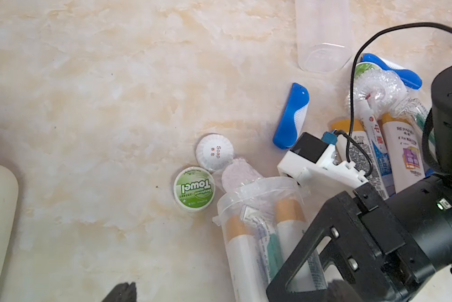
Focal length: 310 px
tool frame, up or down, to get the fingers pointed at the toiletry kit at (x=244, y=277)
Down.
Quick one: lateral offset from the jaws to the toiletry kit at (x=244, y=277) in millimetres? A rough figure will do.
Right: 12 millimeters.
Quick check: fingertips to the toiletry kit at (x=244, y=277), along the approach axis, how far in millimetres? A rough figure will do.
~97 millimeters.
